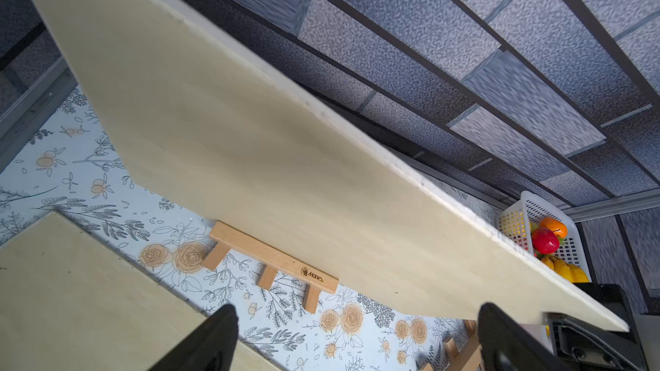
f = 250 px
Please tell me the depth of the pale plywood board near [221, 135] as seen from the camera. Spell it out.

Fifteen centimetres

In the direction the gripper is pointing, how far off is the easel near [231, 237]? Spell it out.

Eighteen centimetres

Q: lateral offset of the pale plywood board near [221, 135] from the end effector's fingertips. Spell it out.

Left by eight centimetres

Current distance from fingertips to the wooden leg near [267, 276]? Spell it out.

Thirty-two centimetres

